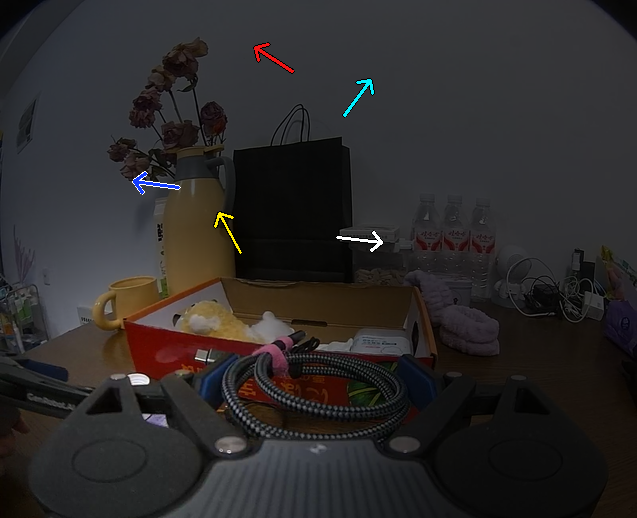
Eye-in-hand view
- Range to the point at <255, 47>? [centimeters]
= 58.6
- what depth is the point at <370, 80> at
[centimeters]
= 55.3
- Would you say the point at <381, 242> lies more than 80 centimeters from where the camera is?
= No.
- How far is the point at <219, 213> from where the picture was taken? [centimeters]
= 48.4
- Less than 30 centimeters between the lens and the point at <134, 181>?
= No.
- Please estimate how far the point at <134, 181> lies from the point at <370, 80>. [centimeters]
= 58.2
